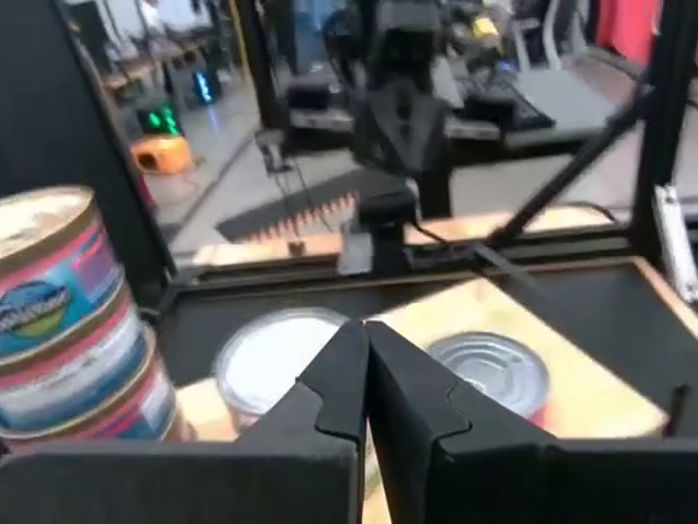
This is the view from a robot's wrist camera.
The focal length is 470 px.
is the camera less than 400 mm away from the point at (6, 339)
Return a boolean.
true
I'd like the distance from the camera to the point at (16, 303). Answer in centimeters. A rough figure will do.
The depth is 17 cm.
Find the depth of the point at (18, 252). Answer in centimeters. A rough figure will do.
The depth is 17 cm.
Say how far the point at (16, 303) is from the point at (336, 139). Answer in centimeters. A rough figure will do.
My estimate is 28 cm.
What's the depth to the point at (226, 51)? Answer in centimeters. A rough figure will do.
It's roughly 535 cm from the lens.
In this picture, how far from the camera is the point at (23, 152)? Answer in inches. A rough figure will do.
Around 63 in.
